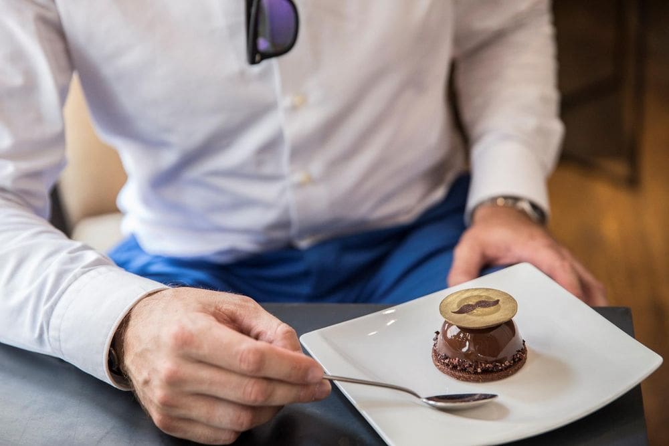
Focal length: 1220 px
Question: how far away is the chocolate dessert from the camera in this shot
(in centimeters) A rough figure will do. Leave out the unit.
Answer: 81

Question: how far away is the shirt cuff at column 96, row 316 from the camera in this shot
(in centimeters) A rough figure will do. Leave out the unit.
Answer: 83

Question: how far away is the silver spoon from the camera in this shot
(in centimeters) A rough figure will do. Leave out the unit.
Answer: 77

